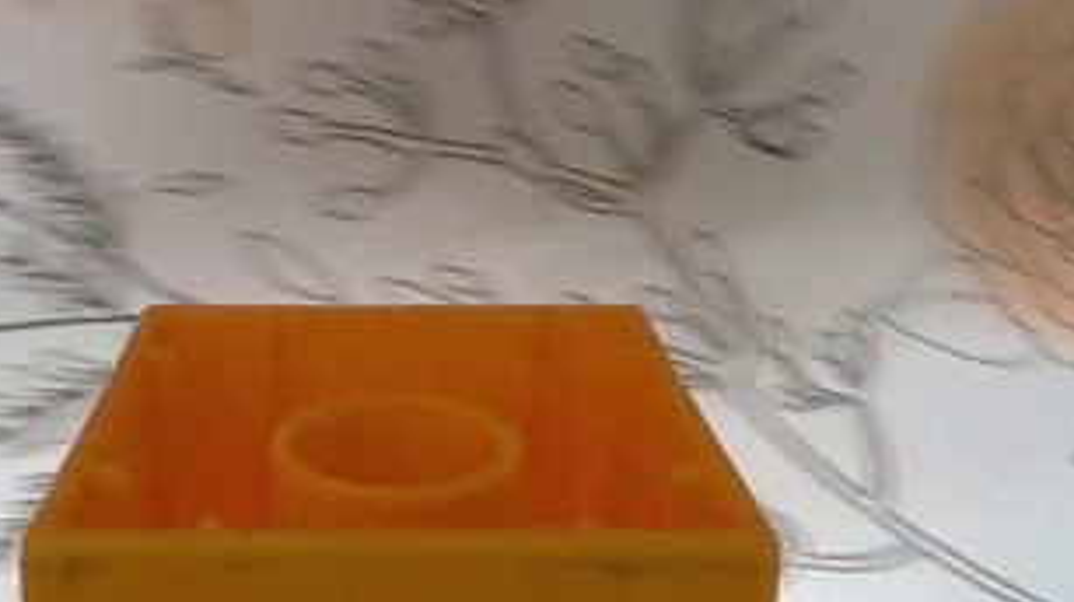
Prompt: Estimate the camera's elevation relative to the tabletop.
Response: 13.4 cm

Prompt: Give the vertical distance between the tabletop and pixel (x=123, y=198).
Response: 0.0 cm

